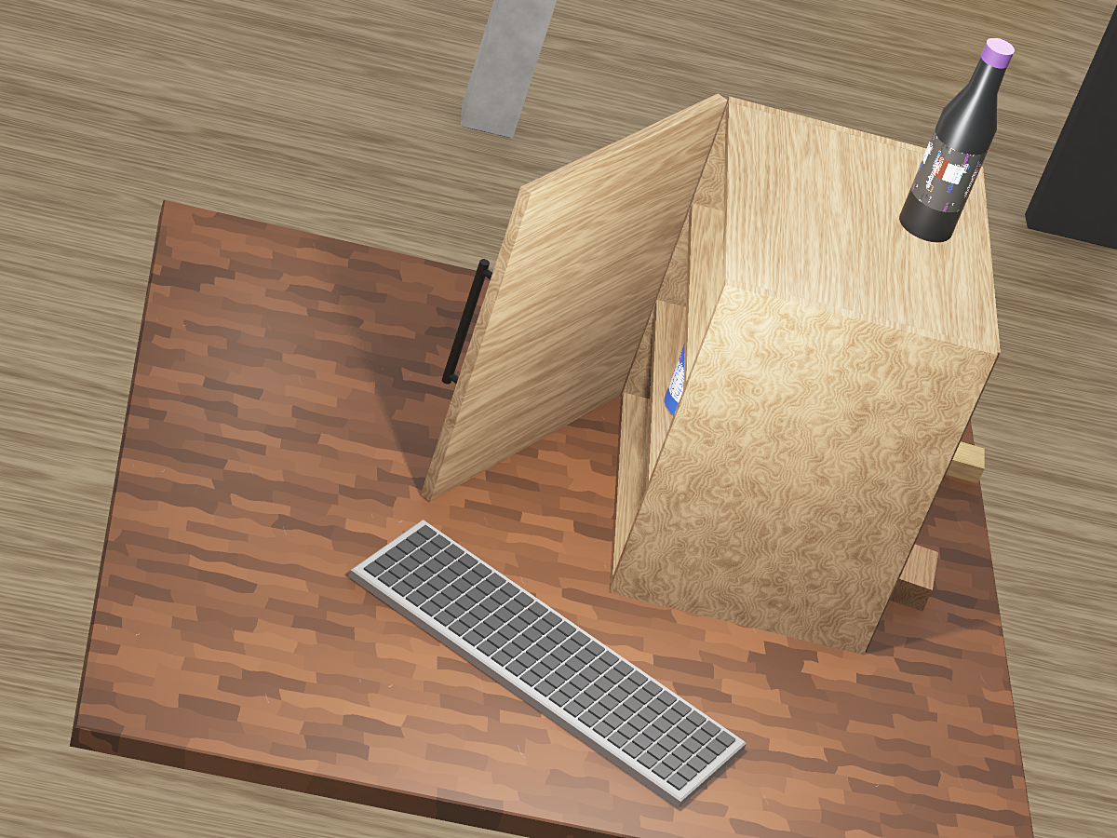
[request] Give me the range from the camera to the bottle at pixel <957, 150>. Report lengths in feet. Just the number.
[reply] 11.5
[request] does the keyboard at pixel <549, 662> sit further than 6 ft away from the lens
Return a boolean.
[reply] true
[request] What distance separates the surface at <733, 341> from the camera? Report lengths in feet. Just the number.
[reply] 11.3
[request] whats closer to the camera the surface at <995, 228> or the surface at <468, 626>
[reply] surface at <468, 626>
[request] Can you see whether the surface at <974, 430> or the surface at <550, 201> is farther from the camera?
[reply] surface at <974, 430>
[request] From the viewpoint of this shot, is the surface at <94, 100> under 10 ft away? Return a boolean.
[reply] false
